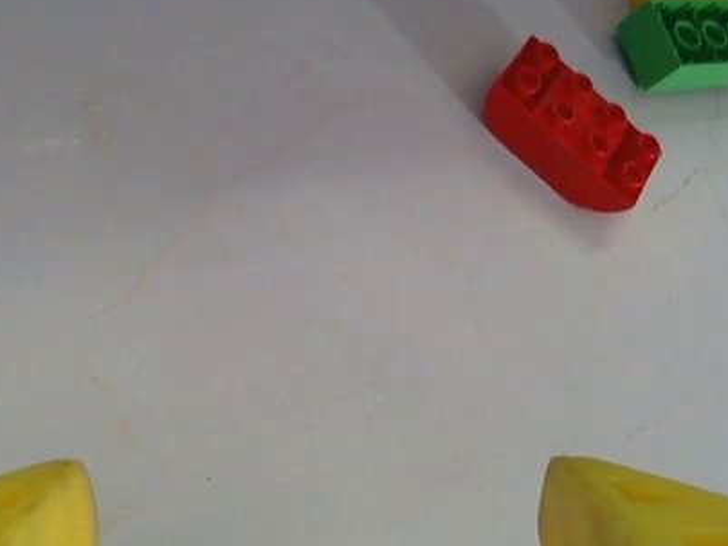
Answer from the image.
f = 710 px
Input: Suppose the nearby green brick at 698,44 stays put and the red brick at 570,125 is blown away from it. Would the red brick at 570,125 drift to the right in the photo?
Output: no
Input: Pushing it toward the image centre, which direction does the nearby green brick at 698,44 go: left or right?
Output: left
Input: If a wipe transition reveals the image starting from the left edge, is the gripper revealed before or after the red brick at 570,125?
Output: before
